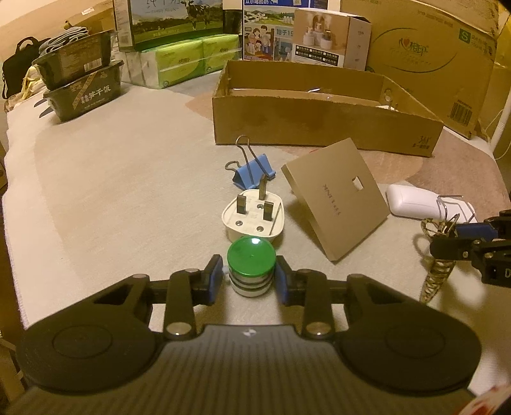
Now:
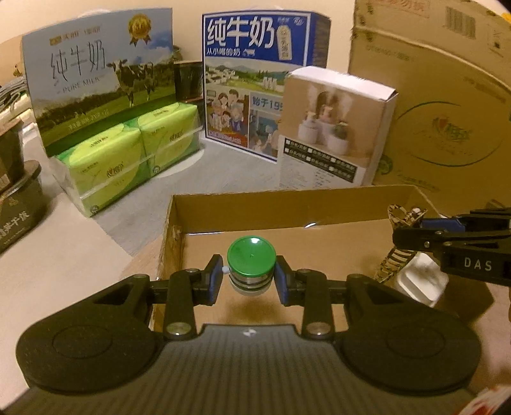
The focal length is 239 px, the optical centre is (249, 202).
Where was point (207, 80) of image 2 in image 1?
[245, 21]
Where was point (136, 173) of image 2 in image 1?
[196, 67]
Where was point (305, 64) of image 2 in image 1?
[309, 6]
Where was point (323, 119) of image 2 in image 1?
[316, 30]
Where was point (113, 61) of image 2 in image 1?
[184, 0]
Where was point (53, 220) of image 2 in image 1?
[127, 95]
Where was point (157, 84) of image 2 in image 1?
[211, 19]
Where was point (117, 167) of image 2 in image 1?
[185, 58]
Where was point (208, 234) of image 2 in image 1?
[245, 89]
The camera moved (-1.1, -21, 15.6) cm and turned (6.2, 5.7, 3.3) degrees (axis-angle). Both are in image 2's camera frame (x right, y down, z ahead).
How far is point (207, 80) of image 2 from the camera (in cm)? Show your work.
Same point in image 1: (245, 21)
Lens distortion: too large to triangulate
Estimated depth ≈ 42.7 cm
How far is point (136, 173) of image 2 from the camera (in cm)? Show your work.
Same point in image 1: (196, 67)
Lens distortion: too large to triangulate
Estimated depth ≈ 34.8 cm
